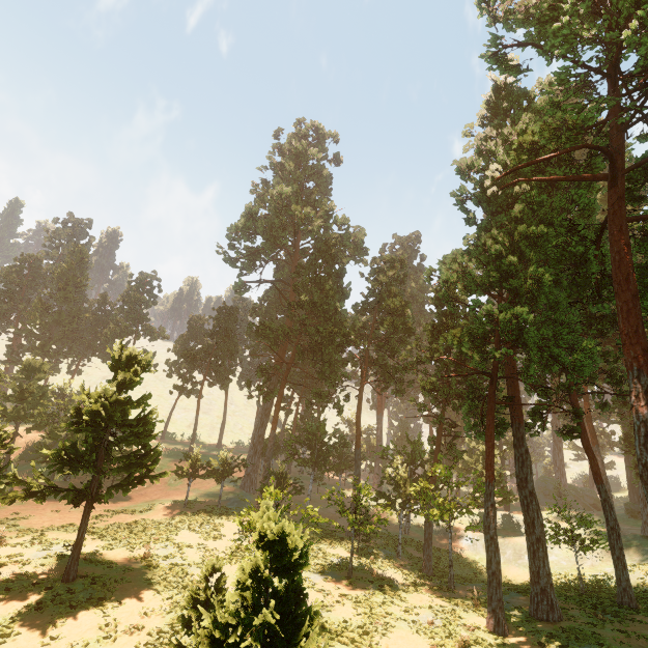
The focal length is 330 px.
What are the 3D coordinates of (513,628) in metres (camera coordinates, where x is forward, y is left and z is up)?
(15.17, -8.66, -13.89)

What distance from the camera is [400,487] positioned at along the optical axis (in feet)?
94.6

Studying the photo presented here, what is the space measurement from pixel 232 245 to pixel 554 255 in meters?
33.6

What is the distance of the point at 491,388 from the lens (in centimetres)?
1867

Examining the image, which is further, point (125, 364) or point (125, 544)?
point (125, 544)

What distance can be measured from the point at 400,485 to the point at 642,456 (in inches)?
782

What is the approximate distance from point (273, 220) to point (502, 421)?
35.4m

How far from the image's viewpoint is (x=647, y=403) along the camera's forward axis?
12.4 metres

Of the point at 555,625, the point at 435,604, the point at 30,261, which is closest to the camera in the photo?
the point at 555,625

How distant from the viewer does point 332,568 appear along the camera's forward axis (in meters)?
21.7

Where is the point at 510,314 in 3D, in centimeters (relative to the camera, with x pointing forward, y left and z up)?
(1590, -895, 47)

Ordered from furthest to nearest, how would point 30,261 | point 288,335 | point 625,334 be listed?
point 30,261 > point 288,335 > point 625,334

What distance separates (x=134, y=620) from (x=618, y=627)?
834 inches

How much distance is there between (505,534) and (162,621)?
1375 inches

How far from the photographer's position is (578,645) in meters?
13.5

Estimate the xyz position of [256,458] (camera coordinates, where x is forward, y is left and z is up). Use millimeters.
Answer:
(39148, 7948, -15835)

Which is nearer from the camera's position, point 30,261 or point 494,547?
point 494,547

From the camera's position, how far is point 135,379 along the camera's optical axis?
17553 mm

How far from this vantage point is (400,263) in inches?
1555

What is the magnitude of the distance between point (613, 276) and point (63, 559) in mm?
30564

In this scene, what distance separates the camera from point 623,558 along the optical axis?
1825cm

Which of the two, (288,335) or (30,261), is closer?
(288,335)

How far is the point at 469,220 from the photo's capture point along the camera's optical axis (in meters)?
23.2
